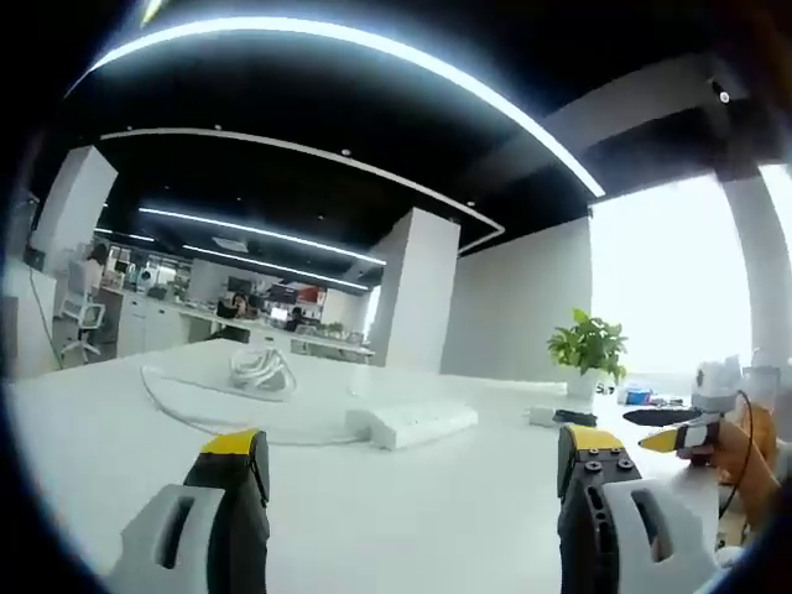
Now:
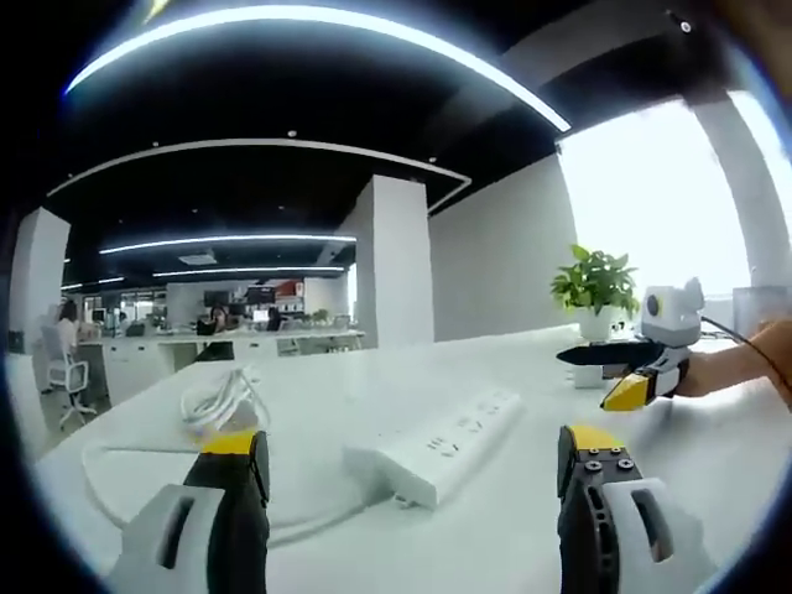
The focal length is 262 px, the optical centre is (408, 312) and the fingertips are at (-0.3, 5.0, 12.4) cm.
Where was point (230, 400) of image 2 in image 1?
[268, 368]
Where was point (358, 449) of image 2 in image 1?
[357, 411]
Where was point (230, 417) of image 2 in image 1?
[267, 379]
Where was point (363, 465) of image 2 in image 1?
[358, 422]
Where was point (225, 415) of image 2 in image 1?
[264, 376]
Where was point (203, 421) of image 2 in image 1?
[248, 375]
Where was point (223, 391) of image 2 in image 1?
[263, 360]
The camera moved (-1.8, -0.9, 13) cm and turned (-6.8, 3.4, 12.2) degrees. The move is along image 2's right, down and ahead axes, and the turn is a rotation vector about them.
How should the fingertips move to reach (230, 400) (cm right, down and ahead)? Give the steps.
Same point in image 1: (268, 368)
Lens distortion: too large to triangulate
Depth by eye ≈ 23.5 cm
Right of the camera ≈ -20.1 cm
Down from the camera ≈ 10.0 cm
Offset = (right, down, depth) − fingertips = (-20.1, 10.0, 23.5) − (-0.3, 5.0, 12.4) = (-19.8, 5.0, 11.1) cm
Would the fingertips close on that exact spot? no
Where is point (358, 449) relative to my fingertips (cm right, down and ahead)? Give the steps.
Same point in image 1: (357, 411)
Lens distortion: too large to triangulate
Depth by eye ≈ 18.2 cm
Right of the camera ≈ -3.9 cm
Down from the camera ≈ 10.7 cm
Offset = (right, down, depth) − fingertips = (-3.9, 10.7, 18.2) − (-0.3, 5.0, 12.4) = (-3.6, 5.7, 5.8) cm
Would the fingertips close on that exact spot? no
